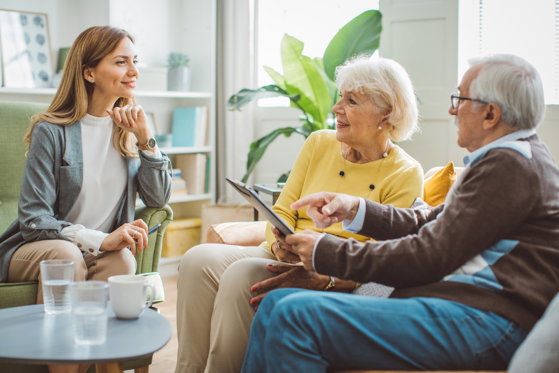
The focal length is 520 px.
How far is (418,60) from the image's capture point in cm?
288

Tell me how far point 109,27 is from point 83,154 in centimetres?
49

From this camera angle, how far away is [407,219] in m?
1.50

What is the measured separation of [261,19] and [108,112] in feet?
7.12

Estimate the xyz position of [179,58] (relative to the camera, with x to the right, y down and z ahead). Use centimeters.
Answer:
(-70, -89, 361)

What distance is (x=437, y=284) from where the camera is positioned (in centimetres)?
118

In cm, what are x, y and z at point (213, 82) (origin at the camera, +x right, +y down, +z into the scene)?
(-47, -74, 369)

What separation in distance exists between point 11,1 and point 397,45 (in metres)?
2.24

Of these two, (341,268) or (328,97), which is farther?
(328,97)

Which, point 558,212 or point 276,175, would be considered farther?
point 276,175

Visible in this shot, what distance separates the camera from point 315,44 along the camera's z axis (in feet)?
11.9

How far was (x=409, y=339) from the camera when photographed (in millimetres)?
1077

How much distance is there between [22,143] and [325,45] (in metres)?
2.16

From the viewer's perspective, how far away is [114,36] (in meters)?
1.92

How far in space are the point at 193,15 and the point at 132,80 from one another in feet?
6.50

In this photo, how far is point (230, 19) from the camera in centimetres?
377

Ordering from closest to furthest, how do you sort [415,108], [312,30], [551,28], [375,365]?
[375,365]
[415,108]
[551,28]
[312,30]

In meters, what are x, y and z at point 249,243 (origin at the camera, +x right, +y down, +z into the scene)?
(-0.12, 0.22, 2.03)

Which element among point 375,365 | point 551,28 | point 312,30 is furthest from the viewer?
point 312,30

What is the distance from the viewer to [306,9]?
3630 mm

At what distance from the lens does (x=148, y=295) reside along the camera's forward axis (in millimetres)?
1723

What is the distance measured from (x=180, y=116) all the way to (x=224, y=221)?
0.94 meters
